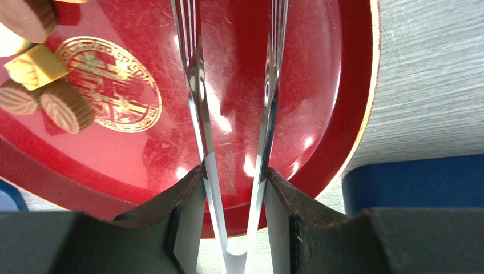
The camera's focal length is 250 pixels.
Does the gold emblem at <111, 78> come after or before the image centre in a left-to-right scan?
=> Before
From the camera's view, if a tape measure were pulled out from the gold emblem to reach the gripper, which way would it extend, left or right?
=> Right
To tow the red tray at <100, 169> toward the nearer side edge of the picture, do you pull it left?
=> Yes
